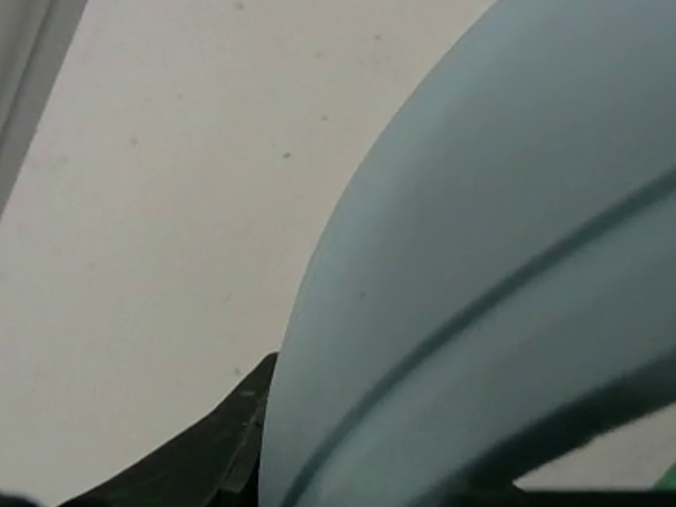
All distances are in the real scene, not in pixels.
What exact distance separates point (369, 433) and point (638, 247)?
0.104 ft

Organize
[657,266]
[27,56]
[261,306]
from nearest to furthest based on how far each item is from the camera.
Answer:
[657,266], [261,306], [27,56]

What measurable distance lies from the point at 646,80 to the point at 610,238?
15 millimetres

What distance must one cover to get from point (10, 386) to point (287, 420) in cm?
51.4

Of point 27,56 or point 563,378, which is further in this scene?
point 27,56

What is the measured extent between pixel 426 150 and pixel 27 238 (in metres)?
0.472

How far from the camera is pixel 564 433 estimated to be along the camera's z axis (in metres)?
0.062

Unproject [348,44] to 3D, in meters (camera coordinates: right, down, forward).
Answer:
(0.005, -0.100, 0.358)

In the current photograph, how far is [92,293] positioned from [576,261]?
1.482 ft

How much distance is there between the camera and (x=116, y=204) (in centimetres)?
45.4

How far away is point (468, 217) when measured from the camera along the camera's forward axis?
2.94 inches

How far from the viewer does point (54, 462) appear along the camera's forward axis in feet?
1.726

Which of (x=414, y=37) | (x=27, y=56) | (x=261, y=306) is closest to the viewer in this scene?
(x=414, y=37)

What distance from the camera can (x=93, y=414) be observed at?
0.496m

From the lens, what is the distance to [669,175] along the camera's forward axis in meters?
0.061

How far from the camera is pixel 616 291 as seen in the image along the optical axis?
0.061 meters

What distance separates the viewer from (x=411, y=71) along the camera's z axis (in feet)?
1.127

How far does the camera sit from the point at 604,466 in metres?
0.315

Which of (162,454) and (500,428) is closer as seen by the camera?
(500,428)

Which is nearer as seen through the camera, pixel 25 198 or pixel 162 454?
pixel 162 454

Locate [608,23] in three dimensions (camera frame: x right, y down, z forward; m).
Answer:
(0.027, -0.023, 0.073)

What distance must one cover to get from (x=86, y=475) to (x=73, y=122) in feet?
0.789

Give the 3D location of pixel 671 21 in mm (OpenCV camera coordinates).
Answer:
(30, -21, 67)
